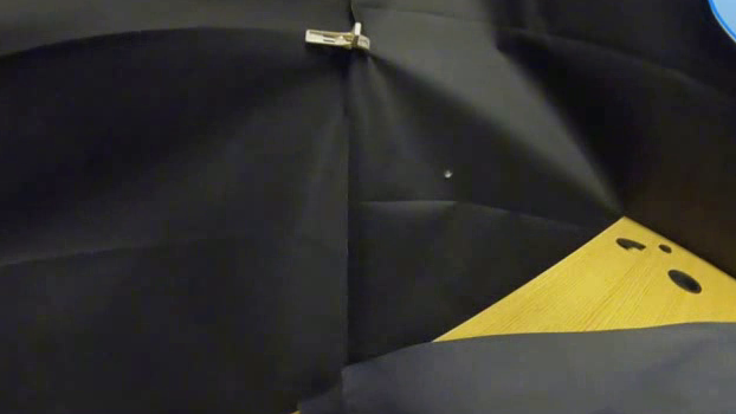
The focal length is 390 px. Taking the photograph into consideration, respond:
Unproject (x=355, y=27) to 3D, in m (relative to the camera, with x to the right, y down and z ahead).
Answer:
(-0.020, -0.310, 0.514)

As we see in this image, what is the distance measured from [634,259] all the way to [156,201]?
63.2cm

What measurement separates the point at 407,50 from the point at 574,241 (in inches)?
17.47

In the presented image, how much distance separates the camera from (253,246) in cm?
53.5

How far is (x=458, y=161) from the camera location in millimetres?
587

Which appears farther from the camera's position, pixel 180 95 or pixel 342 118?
pixel 342 118

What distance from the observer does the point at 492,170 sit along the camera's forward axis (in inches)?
22.96

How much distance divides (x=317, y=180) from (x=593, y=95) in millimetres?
440

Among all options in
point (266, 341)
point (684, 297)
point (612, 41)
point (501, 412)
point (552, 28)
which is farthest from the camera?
point (266, 341)

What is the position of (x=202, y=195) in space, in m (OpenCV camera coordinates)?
(-0.222, -0.025, 0.481)

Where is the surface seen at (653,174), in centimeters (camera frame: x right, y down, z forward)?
(42.6, -8.0, 45.6)

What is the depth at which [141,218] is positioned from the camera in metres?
0.443

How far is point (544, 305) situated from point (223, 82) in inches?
18.60

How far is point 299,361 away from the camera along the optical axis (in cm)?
60.4

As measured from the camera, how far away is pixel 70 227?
389mm

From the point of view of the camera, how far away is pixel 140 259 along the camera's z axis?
17.90 inches

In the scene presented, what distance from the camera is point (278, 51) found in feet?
1.550

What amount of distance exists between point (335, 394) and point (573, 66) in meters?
0.569

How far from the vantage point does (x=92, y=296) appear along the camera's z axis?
426 mm

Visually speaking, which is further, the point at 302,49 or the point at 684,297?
the point at 302,49

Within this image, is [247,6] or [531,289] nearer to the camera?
[531,289]

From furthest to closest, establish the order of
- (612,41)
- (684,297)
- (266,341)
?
(266,341) > (612,41) > (684,297)

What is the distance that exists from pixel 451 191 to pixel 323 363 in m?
0.413
